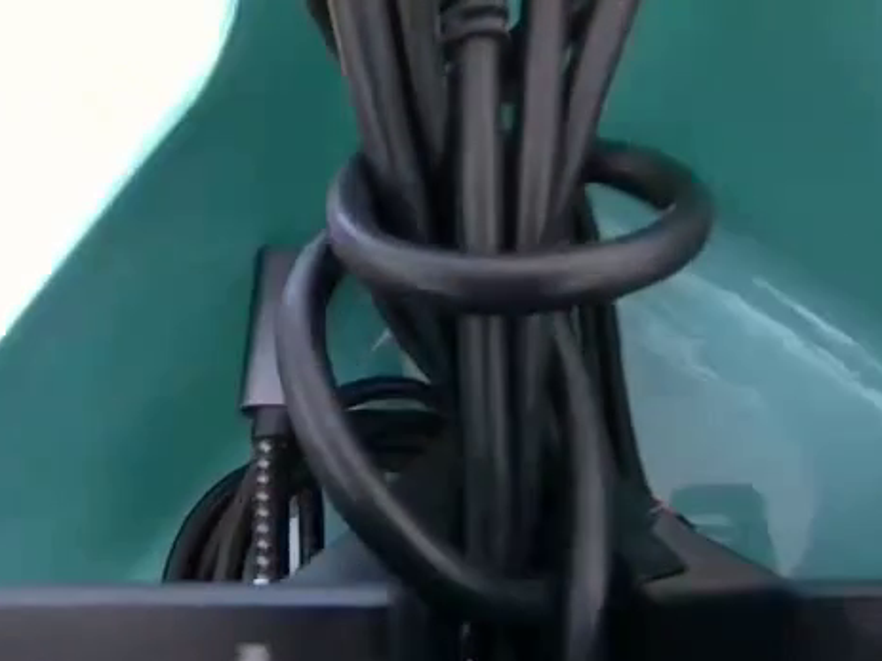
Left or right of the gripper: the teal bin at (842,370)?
right
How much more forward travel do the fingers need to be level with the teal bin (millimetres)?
around 30 millimeters
